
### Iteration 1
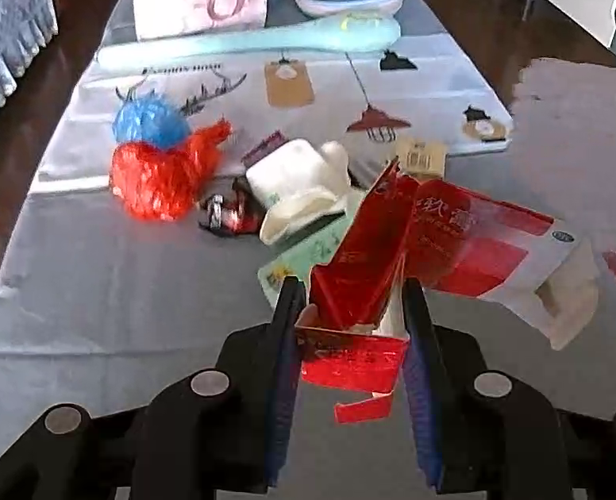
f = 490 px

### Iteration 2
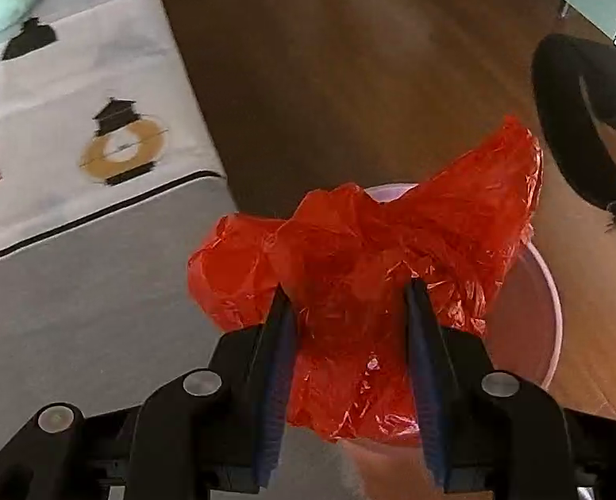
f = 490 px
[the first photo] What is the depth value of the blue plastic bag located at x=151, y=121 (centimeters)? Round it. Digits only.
47
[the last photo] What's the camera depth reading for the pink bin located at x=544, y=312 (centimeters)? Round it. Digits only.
38
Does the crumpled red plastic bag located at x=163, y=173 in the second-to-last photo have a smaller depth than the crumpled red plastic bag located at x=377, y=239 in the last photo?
no
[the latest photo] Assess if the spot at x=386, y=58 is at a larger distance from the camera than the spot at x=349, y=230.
yes
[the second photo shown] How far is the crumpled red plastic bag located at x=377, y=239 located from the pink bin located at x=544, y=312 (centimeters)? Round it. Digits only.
33
